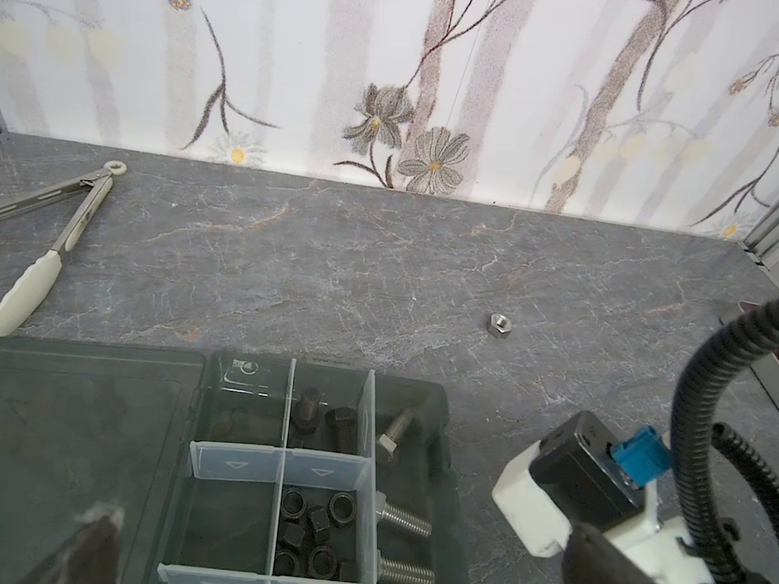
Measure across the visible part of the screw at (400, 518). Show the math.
True span ≈ 4.7 cm
Opposite edges: (375, 503), (429, 537)
Span in pixels = √((429 − 375)² + (537 − 503)²) = 64 px
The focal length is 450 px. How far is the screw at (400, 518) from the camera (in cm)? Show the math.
Distance from the camera = focal length × true span ÷ span in pixels = 450 × 4.7 ÷ 64 = 33.0 cm
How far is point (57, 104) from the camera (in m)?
0.575
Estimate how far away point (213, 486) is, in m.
0.338
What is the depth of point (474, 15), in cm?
53.9
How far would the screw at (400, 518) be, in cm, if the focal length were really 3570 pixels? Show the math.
Distance from the camera = focal length × true span ÷ span in pixels = 3570 × 4.7 ÷ 64 = 262.2 cm
